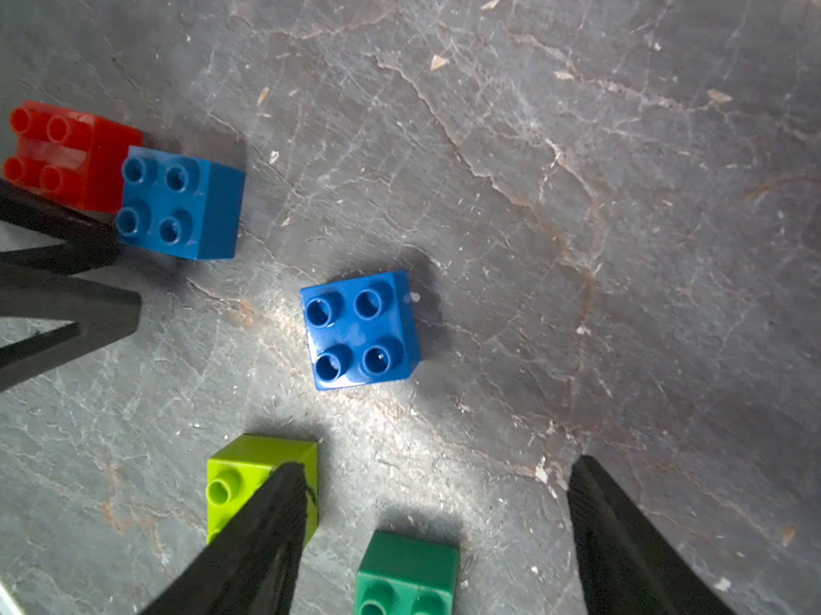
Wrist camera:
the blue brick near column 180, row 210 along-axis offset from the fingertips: 6.6 centimetres
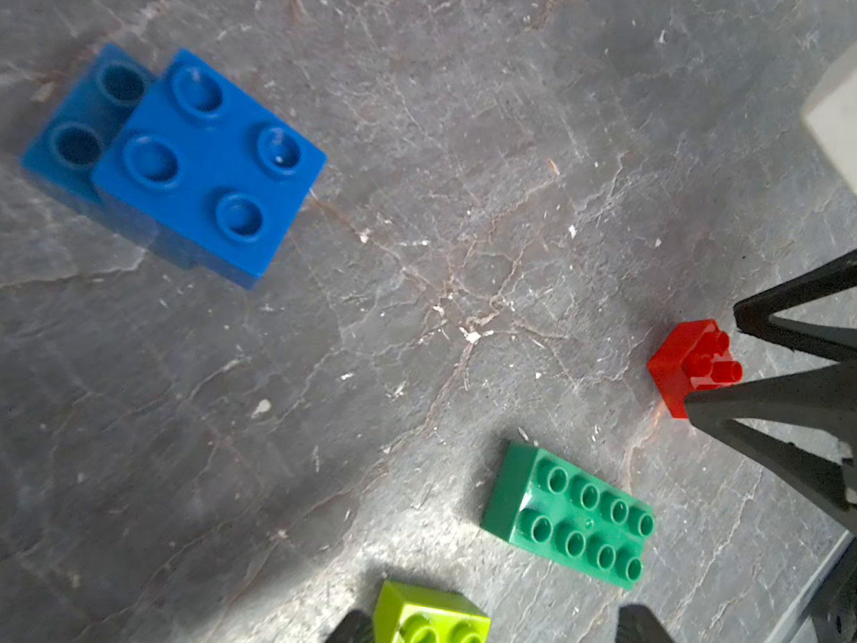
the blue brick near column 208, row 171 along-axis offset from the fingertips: 3.8 centimetres
